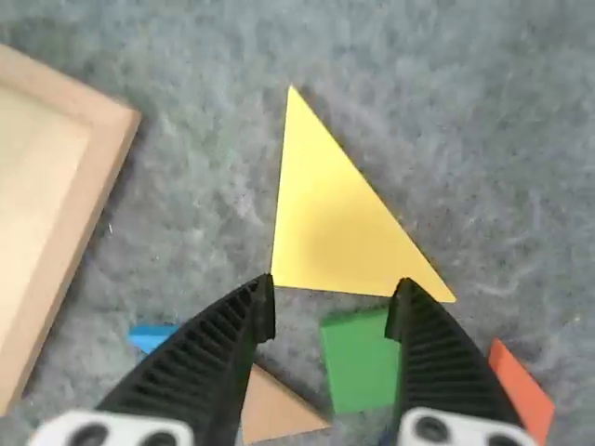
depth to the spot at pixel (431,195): 15.4 cm
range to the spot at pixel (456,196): 15.5 cm
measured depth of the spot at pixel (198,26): 13.9 cm
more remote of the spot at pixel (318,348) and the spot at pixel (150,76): The spot at pixel (318,348)
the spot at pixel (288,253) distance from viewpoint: 15.0 cm
